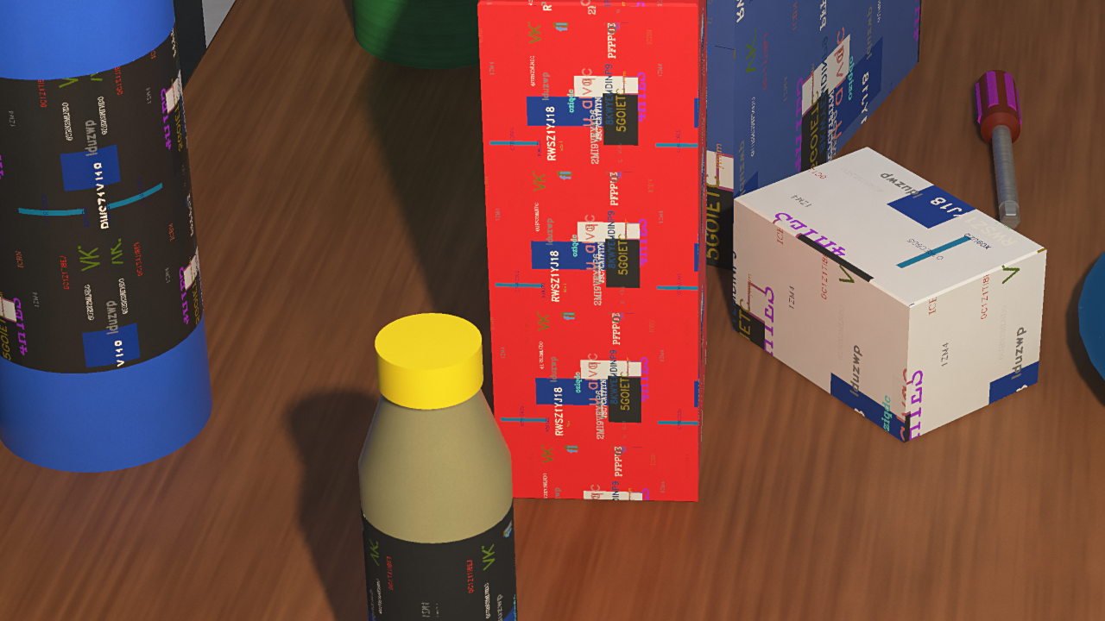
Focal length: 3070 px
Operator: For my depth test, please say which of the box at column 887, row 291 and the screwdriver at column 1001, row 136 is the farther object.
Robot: The screwdriver.
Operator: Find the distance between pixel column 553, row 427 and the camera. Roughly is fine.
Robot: 1009 mm.
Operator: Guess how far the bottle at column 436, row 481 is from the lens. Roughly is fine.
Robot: 861 mm.
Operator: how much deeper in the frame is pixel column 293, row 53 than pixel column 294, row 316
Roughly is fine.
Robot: 184 mm.
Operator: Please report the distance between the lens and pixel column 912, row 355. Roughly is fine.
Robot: 1030 mm.
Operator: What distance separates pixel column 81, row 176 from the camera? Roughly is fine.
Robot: 986 mm.
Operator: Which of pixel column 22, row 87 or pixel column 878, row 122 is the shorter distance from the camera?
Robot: Pixel column 22, row 87.
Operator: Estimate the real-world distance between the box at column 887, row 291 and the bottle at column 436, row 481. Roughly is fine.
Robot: 226 mm.
